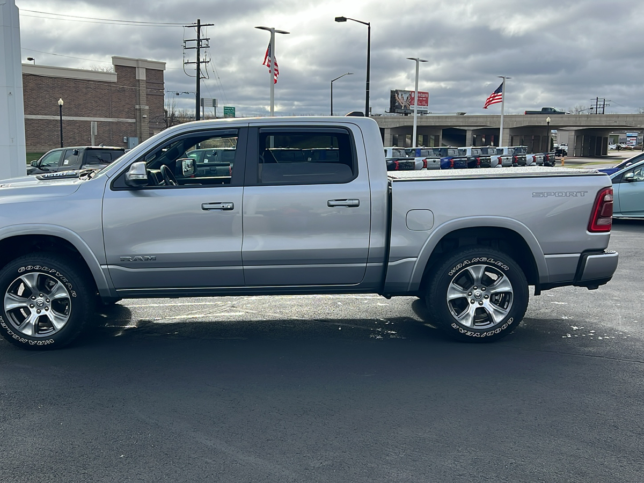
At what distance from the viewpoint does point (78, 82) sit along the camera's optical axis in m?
65.8

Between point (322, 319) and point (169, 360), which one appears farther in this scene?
point (322, 319)

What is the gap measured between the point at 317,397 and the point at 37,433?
1907 mm

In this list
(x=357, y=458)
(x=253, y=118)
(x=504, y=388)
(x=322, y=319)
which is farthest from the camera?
(x=322, y=319)

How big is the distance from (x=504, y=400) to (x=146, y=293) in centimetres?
319

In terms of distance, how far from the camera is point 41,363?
5.65 meters

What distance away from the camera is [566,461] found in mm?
3944

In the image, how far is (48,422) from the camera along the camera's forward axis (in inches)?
173

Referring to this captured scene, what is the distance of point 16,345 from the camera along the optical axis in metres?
6.01

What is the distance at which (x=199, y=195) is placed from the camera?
19.3ft

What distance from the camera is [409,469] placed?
150 inches

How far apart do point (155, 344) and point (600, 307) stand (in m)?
4.99

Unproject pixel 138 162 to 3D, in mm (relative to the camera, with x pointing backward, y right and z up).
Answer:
(-5810, -1600, 689)

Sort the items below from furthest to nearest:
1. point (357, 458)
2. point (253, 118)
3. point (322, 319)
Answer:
point (322, 319)
point (253, 118)
point (357, 458)

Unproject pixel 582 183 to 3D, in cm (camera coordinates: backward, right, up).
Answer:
(-626, 236, 53)

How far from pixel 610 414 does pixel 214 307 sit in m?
4.46

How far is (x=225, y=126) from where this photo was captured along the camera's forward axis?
6.08m

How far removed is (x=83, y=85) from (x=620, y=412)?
68.7 m

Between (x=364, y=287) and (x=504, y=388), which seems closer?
(x=504, y=388)

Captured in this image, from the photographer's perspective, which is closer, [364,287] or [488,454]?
[488,454]

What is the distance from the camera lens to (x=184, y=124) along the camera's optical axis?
6154 millimetres

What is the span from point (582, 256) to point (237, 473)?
13.3ft

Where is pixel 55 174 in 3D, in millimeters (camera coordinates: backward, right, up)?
(-6974, -2798, 708)
